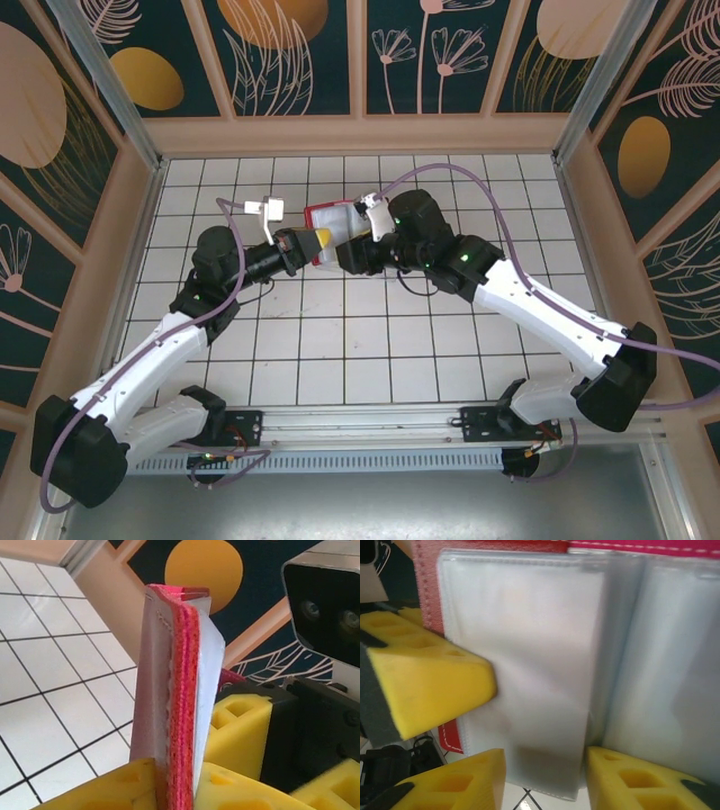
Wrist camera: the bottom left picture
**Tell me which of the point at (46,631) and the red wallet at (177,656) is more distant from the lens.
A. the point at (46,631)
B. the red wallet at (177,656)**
A. the point at (46,631)

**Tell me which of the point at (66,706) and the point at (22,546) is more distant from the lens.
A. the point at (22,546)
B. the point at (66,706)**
A. the point at (22,546)

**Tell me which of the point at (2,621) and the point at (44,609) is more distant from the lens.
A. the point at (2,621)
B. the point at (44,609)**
B. the point at (44,609)

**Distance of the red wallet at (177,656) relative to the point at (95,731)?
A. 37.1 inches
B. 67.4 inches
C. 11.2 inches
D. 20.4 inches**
D. 20.4 inches

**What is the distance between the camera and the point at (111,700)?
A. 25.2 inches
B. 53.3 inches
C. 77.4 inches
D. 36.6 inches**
A. 25.2 inches

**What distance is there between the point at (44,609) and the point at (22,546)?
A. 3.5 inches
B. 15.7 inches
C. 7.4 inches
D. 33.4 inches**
C. 7.4 inches

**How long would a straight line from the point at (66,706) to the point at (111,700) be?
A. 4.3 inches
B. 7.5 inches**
A. 4.3 inches

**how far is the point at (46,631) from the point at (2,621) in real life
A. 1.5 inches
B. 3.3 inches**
B. 3.3 inches

